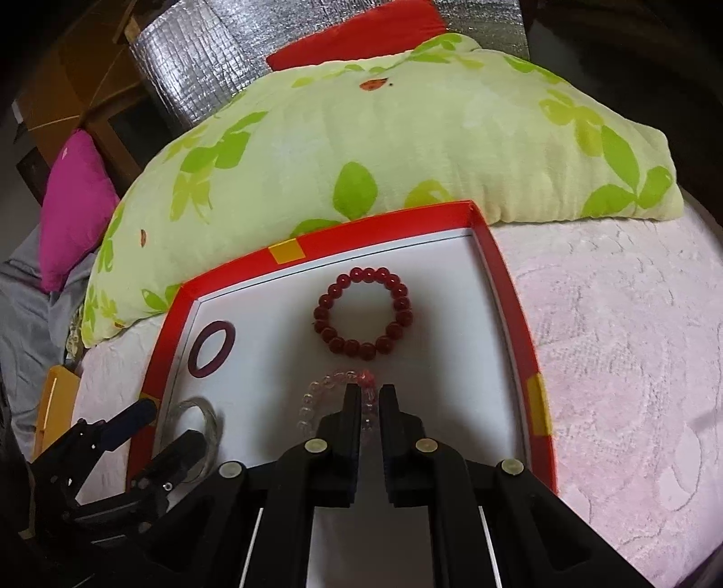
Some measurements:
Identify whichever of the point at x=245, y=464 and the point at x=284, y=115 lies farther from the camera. the point at x=284, y=115
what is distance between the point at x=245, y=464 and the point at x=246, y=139 23.5 cm
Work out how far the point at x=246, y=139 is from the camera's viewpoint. 17.4 cm
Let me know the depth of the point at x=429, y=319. 15.3 cm
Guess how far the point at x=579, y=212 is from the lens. 15.0 cm
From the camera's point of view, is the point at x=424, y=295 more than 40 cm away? no
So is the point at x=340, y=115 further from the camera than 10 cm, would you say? yes
